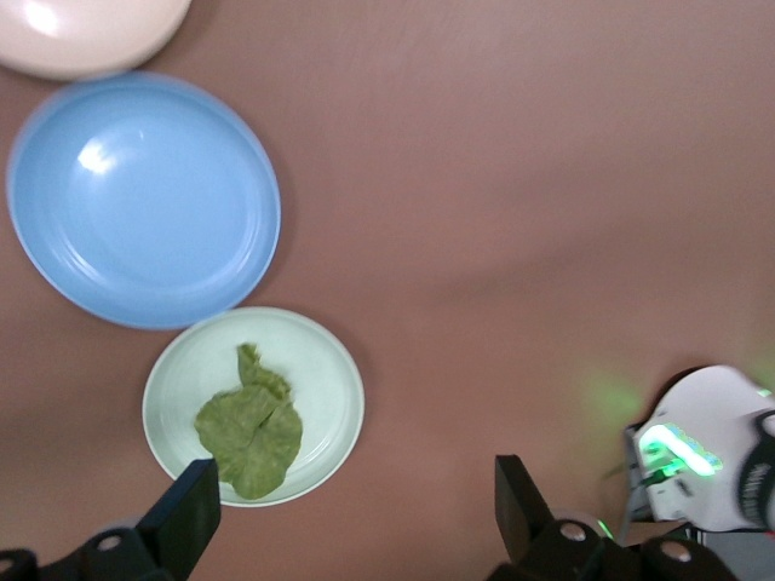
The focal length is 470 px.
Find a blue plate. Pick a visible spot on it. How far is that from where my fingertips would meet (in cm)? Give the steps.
Where the fingertips would meet: pixel (359, 463), depth ~ 16.4 cm
Blue plate: pixel (143, 196), depth ~ 37.2 cm
Forward = object depth - fingertip depth = 37.2 - 16.4 = 20.8 cm
Right of the fingertips ~ -18.6 cm
Down from the fingertips ~ -13.6 cm
Total distance = sqrt(forward**2 + right**2 + down**2) = sqrt(20.8**2 + (-18.6)**2 + (-13.6)**2) = 31.0 cm
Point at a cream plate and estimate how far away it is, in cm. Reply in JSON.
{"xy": [195, 368], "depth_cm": 41.3}
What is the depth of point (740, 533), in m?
0.529
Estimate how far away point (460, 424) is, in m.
0.506
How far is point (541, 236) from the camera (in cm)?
46.3
